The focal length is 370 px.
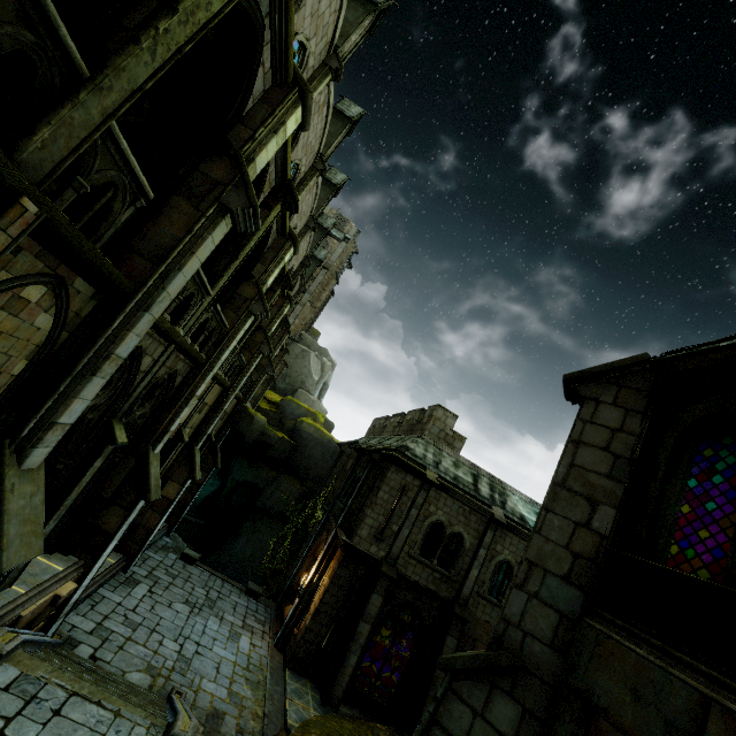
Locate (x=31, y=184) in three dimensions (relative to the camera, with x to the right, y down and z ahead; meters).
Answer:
(-3.36, -1.83, 3.68)

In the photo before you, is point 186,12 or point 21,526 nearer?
point 186,12

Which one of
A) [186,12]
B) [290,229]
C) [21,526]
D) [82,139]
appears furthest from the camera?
[290,229]

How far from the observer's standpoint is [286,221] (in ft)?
41.1

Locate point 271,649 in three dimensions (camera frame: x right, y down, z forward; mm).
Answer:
(-4191, 12273, 16062)

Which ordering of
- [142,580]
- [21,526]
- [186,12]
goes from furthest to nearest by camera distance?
[142,580], [21,526], [186,12]

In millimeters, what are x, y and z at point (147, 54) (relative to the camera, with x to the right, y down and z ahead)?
(-2511, -3573, 4195)

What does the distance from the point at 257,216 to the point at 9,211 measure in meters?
4.15

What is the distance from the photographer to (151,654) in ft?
39.2

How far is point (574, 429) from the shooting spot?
5.30 metres

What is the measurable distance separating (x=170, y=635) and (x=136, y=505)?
6.27 metres

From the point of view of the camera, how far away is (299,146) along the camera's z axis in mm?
17953

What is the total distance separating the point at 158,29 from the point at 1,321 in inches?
153

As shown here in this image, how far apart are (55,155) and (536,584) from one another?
7343mm

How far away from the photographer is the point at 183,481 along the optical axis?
16.5 metres

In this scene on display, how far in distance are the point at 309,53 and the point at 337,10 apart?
2.07m

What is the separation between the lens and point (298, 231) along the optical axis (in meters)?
26.3

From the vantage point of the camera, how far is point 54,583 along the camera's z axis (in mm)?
8984

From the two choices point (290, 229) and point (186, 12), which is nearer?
point (186, 12)

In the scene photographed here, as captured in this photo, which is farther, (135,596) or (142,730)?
(135,596)

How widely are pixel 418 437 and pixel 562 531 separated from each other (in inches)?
545

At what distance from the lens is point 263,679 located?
13.9m

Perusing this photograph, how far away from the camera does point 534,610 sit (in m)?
4.45
